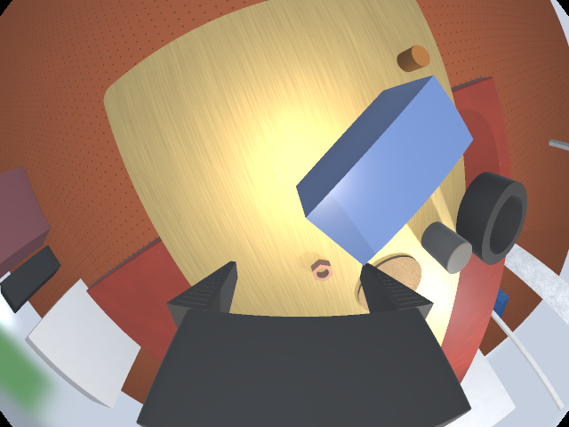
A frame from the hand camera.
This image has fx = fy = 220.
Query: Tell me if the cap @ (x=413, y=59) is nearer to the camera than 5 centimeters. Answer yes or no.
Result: No.
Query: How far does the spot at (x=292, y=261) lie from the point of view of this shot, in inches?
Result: It's roughly 8.3 inches from the lens.
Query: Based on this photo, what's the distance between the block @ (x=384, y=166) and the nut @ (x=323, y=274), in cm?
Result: ~13.7 centimeters
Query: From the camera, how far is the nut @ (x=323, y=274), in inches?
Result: Estimated at 8.3 inches.
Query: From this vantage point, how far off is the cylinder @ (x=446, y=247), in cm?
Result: The cylinder @ (x=446, y=247) sits about 16.4 centimeters away.
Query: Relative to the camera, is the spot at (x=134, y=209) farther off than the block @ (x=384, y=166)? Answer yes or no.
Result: Yes.
